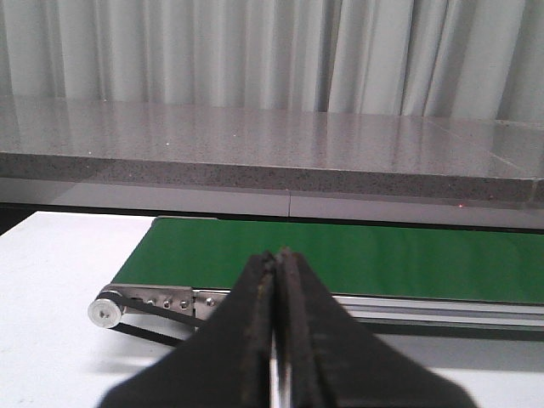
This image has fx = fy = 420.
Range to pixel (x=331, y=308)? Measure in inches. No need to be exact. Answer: It's roughly 3 in from the lens.
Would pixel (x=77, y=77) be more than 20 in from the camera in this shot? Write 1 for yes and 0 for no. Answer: 1
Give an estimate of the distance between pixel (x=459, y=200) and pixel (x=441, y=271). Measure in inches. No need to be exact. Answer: 11 in
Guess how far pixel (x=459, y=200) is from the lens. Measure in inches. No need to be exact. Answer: Pixel (x=459, y=200) sits about 26 in away.
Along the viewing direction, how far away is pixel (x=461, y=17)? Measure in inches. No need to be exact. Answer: Its depth is about 43 in.
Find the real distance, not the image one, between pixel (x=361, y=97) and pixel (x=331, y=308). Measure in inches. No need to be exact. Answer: About 46 in.
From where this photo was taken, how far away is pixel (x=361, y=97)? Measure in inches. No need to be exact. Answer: Maybe 47 in.
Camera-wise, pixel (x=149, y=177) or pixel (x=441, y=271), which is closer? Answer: Pixel (x=441, y=271).
